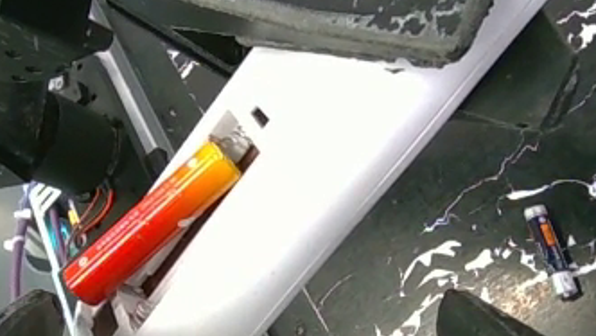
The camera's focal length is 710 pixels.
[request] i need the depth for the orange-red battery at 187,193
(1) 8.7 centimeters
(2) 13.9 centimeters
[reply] 2
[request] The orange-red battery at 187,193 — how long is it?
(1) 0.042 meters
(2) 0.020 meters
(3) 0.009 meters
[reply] 1
